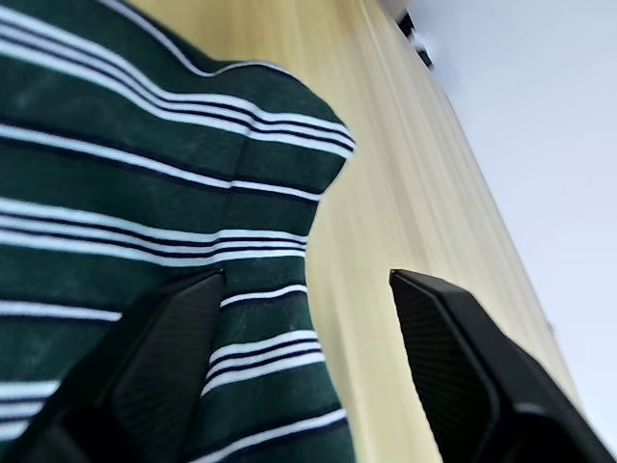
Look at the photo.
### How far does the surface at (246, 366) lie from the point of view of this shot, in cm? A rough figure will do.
Somewhere near 10 cm.

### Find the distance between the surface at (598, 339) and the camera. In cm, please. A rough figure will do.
It's 48 cm away.

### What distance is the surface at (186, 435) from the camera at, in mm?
Its depth is about 77 mm.

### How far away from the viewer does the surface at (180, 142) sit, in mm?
I'd say 109 mm.

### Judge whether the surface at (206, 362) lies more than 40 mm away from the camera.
Yes

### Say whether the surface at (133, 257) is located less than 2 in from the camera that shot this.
No

